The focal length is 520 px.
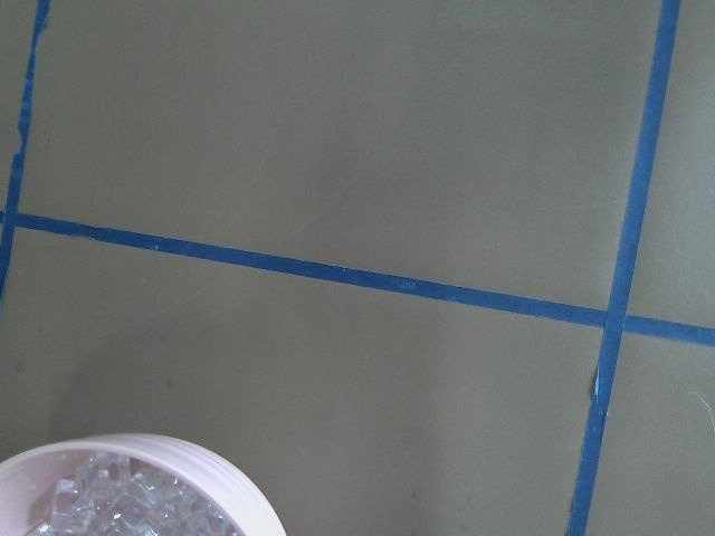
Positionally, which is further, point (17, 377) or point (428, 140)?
point (17, 377)

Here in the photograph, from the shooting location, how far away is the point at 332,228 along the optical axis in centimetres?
32.5

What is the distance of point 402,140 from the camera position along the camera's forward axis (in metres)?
0.319

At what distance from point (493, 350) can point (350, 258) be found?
0.103 m

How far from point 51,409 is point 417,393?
0.252m

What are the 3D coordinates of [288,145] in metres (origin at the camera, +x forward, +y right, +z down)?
(0.330, -0.045, -0.077)

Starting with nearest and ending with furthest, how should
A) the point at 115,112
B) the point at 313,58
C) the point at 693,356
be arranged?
1. the point at 693,356
2. the point at 313,58
3. the point at 115,112

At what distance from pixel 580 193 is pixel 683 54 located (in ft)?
0.318

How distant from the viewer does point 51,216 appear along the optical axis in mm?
356

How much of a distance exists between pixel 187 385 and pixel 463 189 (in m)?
0.218

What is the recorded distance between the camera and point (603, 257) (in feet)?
0.985

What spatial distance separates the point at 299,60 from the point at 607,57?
0.184 metres

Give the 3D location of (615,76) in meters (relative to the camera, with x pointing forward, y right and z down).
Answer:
(0.299, 0.149, -0.110)

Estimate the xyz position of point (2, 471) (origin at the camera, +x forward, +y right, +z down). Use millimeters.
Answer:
(254, -176, 102)

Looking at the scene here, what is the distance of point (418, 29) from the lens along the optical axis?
317mm

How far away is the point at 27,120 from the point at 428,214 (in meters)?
0.286

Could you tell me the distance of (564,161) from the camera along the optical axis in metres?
0.304

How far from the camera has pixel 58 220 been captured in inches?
13.99

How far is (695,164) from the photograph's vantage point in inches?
11.52

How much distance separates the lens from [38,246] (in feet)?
1.173

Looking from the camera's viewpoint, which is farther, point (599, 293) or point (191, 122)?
point (191, 122)

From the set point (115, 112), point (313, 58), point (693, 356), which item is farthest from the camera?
point (115, 112)

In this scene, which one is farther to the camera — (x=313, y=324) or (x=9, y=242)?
(x=9, y=242)
